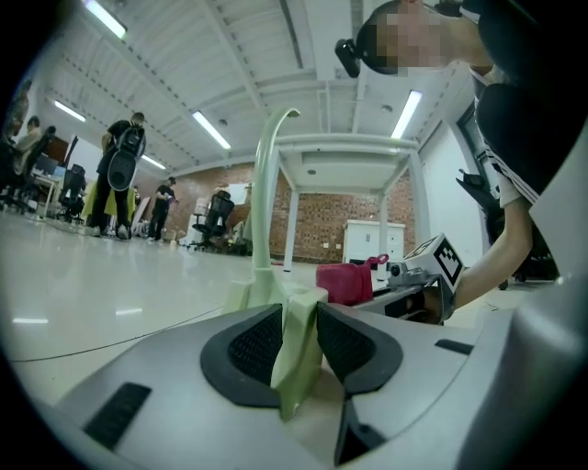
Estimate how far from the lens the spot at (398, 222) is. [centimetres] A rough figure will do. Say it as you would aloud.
Two hundred fifty-three centimetres

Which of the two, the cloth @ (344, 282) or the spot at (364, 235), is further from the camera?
The spot at (364, 235)

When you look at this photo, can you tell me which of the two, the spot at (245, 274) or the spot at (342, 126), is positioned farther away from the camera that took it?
The spot at (342, 126)

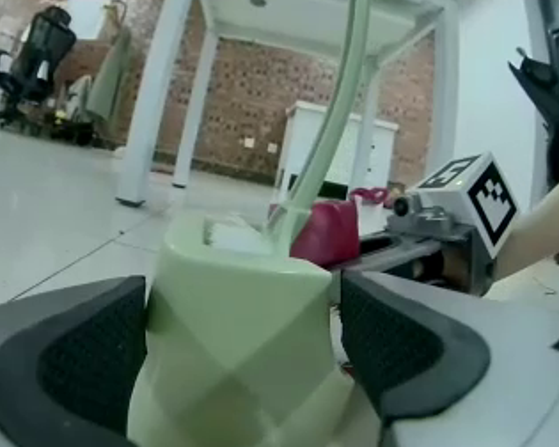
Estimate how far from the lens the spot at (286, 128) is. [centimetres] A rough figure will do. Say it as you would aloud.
Two hundred fifty-nine centimetres

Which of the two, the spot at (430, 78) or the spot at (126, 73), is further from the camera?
The spot at (430, 78)

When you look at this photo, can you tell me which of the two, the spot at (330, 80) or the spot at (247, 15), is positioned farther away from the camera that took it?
The spot at (330, 80)

